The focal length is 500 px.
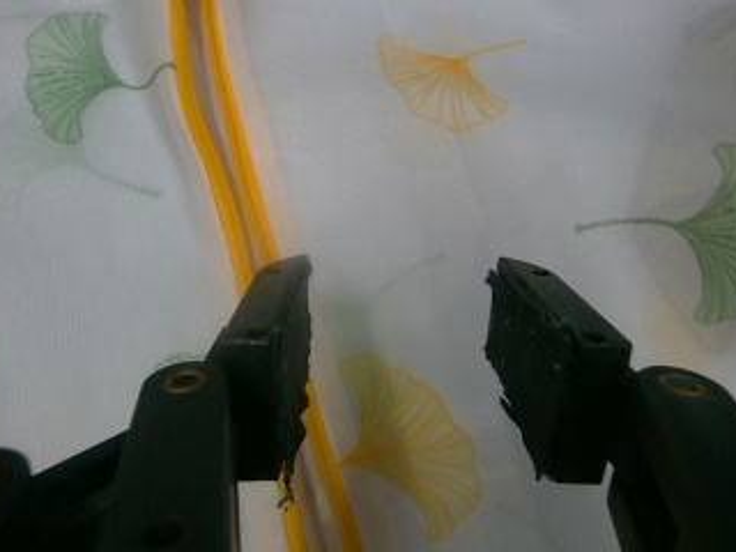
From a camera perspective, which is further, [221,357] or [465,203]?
[465,203]

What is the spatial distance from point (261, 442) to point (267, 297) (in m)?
0.024

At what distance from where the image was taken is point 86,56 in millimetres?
178

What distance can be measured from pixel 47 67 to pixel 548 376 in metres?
0.195

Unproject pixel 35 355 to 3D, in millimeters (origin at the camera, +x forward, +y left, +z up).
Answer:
(146, 100, -24)

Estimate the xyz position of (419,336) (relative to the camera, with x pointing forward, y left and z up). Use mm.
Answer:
(157, -16, -19)

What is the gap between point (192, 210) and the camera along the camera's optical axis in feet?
0.538

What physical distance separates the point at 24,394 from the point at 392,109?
0.494 feet

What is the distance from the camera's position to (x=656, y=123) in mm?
181

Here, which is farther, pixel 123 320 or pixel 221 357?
pixel 123 320

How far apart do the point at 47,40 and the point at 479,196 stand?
167 millimetres

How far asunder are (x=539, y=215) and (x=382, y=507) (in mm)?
105

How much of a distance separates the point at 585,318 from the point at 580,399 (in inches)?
0.50

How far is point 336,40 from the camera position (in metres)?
0.190

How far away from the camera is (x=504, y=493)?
147 mm

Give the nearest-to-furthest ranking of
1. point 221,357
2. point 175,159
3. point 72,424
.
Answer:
point 221,357, point 72,424, point 175,159

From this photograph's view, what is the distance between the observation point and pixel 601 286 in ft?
0.532

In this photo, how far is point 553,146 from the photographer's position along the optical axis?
0.178m

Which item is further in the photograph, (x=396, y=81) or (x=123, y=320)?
(x=396, y=81)

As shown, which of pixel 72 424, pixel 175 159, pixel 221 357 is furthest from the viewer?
pixel 175 159

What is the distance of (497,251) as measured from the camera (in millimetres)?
167

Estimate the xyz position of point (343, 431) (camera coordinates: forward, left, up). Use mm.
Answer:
(147, 7, -46)

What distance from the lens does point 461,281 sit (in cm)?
16.4
